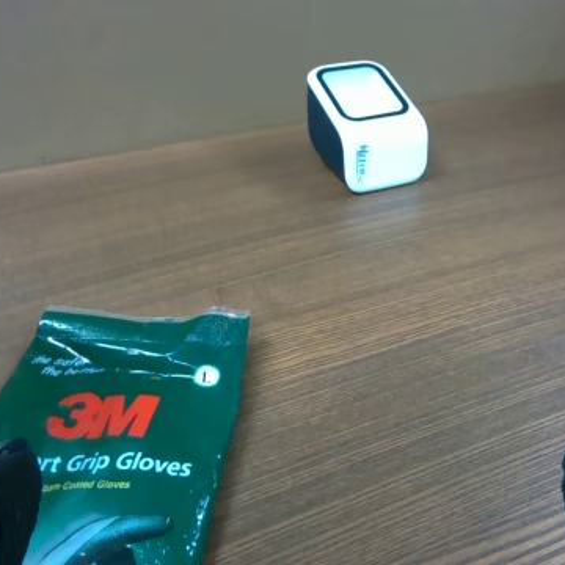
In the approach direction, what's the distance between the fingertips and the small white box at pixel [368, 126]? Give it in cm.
approximately 41 centimeters
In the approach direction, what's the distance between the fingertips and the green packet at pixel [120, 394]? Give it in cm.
approximately 15 centimeters
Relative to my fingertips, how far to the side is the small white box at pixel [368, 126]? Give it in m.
right: 0.06 meters
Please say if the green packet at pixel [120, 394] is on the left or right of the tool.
left
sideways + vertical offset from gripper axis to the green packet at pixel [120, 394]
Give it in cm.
left: 10 centimeters and down: 11 centimeters
